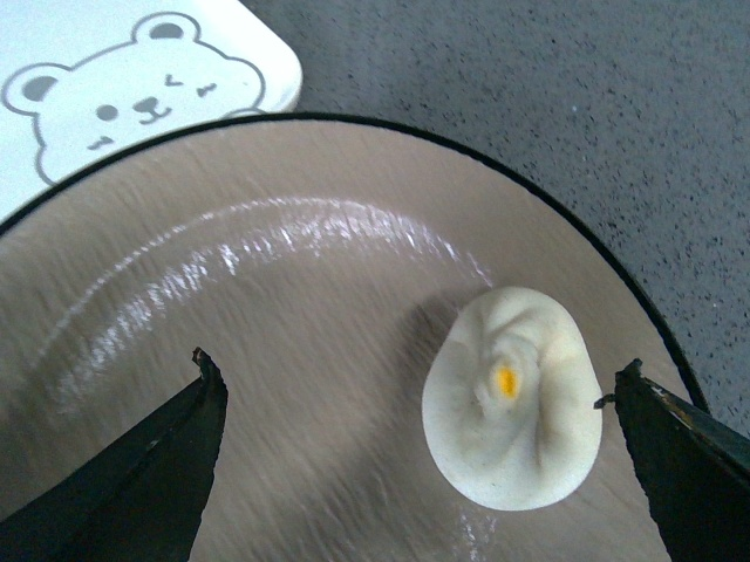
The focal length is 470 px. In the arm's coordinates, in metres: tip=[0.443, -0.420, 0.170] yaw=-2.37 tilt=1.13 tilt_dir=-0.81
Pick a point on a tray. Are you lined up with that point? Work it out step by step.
Tray: at (118, 105)
Where the gripper would land, going straight down: (396, 449)
Error right in the image ≈ -0.134 m
Error up in the image ≈ 0.162 m
Image right, in the arm's axes = (cos(yaw), sin(yaw)) = (cos(-2.37), sin(-2.37)) = (-0.717, -0.697)
Image up, in the arm's axes = (-sin(yaw), cos(yaw)) = (0.697, -0.717)
Move = error right · image right + error up · image up = -0.134 · (-0.717, -0.697) + 0.162 · (0.697, -0.717) = (0.209, -0.023) m
Target = tip + move = (0.443, -0.420) + (0.209, -0.023) = (0.652, -0.443) m
Distance to move = √(0.209² + (-0.023)²) = 0.210 m
Lined up (within 0.02 m)? 0.210 ≥ 0.02, so no
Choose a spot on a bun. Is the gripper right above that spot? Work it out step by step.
Bun: at (511, 398)
Where the gripper would land, going straight down: (396, 449)
Error right in the image ≈ 0.028 m
Error up in the image ≈ 0.005 m
Image right, in the arm's axes = (cos(yaw), sin(yaw)) = (cos(-2.37), sin(-2.37)) = (-0.717, -0.697)
Image up, in the arm's axes = (-sin(yaw), cos(yaw)) = (0.697, -0.717)
Move = error right · image right + error up · image up = 0.028 · (-0.717, -0.697) + 0.005 · (0.697, -0.717) = (-0.017, -0.023) m
Target = tip + move = (0.443, -0.420) + (-0.017, -0.023) = (0.426, -0.443) m
Distance to move = √((-0.017)² + (-0.023)²) = 0.029 m
Lined up (within 0.02 m)? 0.029 ≥ 0.02, so no
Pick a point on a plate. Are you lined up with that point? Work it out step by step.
Plate: at (293, 305)
Where the gripper would land, going straight down: (396, 449)
Error right in the image ≈ -0.035 m
Error up in the image ≈ 0.045 m
Image right, in the arm's axes = (cos(yaw), sin(yaw)) = (cos(-2.37), sin(-2.37)) = (-0.717, -0.697)
Image up, in the arm's axes = (-sin(yaw), cos(yaw)) = (0.697, -0.717)
Move = error right · image right + error up · image up = -0.035 · (-0.717, -0.697) + 0.045 · (0.697, -0.717) = (0.056, -0.008) m
Target = tip + move = (0.443, -0.420) + (0.056, -0.008) = (0.499, -0.428) m
Distance to move = √(0.056² + (-0.008)²) = 0.057 m
Lined up (within 0.02 m)? 0.057 ≥ 0.02, so no
